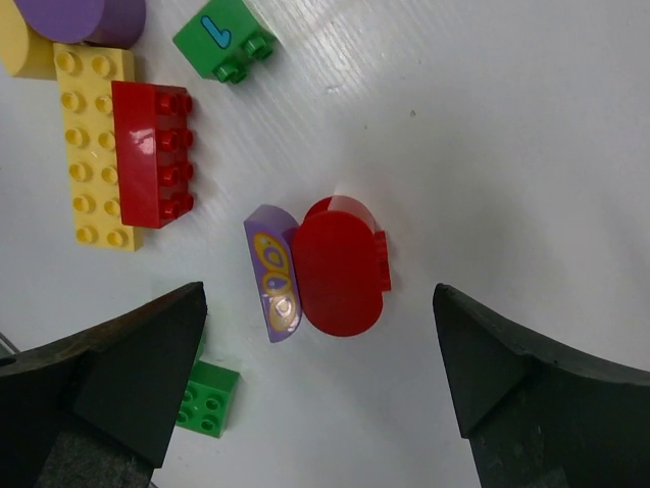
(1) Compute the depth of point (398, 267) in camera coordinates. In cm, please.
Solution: about 21.2 cm
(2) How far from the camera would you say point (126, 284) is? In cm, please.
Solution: about 23.4 cm
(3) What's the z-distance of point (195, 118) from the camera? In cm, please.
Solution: about 19.7 cm
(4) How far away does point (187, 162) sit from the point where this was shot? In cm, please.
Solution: about 19.7 cm
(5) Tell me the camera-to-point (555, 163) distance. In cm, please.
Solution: about 18.6 cm
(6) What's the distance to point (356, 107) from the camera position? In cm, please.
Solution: about 18.8 cm
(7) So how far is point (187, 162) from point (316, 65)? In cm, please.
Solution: about 7.8 cm
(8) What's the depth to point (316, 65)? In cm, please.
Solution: about 18.3 cm
